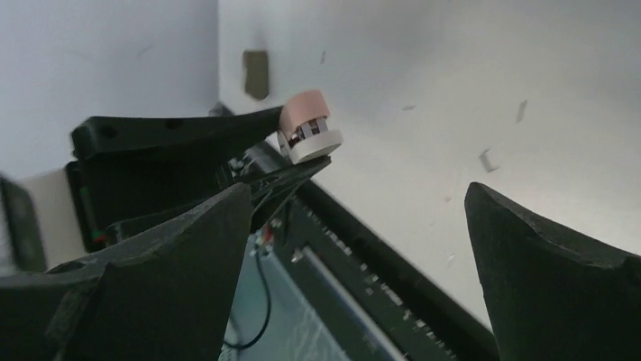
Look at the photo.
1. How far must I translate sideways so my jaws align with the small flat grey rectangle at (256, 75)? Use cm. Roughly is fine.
14 left
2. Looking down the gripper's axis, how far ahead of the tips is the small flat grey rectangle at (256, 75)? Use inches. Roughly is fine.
12
